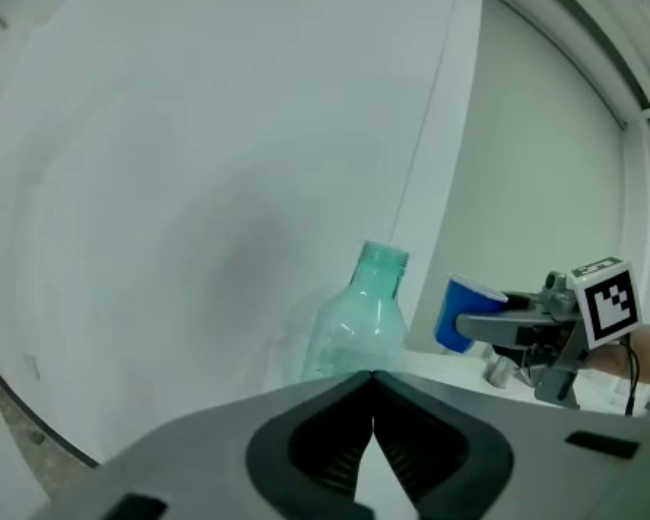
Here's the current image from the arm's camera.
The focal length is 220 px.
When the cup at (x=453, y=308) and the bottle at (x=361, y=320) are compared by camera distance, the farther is the bottle.
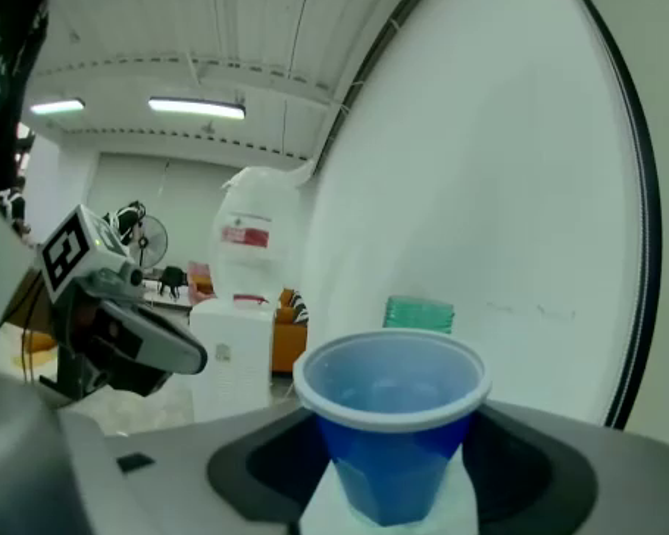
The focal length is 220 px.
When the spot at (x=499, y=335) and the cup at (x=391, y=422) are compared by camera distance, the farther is the spot at (x=499, y=335).
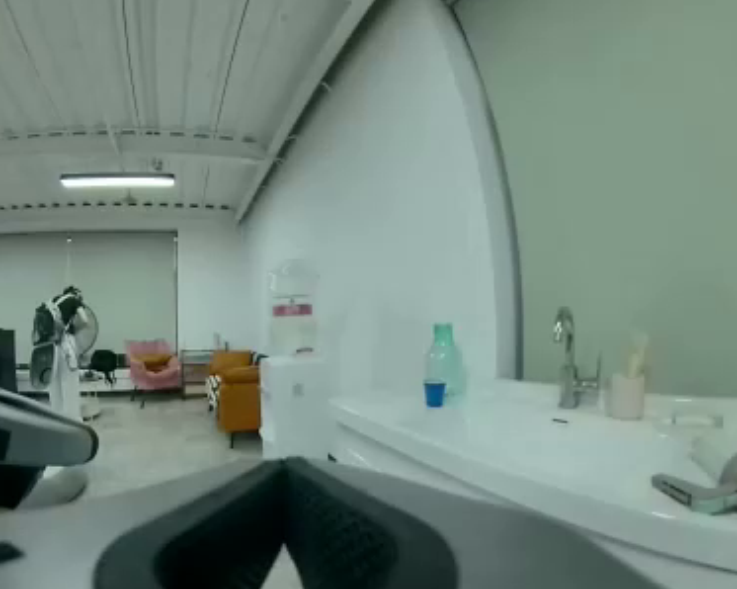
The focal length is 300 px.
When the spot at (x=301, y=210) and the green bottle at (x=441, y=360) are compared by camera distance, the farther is the spot at (x=301, y=210).
